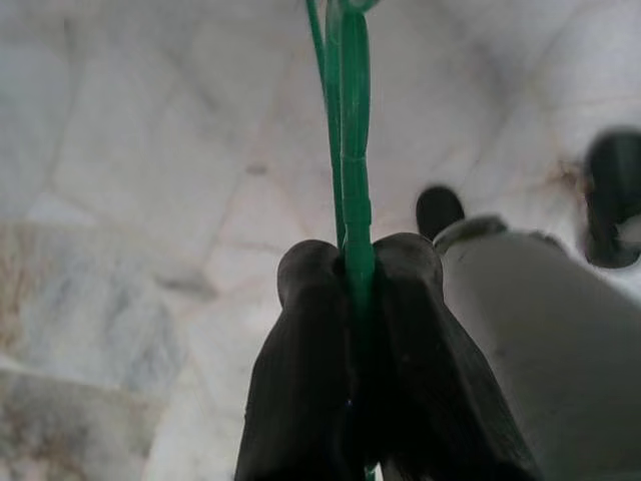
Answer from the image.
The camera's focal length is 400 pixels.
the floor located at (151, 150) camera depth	0.629 meters
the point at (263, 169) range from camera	0.607 meters
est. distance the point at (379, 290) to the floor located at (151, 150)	0.640 meters
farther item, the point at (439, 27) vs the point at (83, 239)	the point at (83, 239)
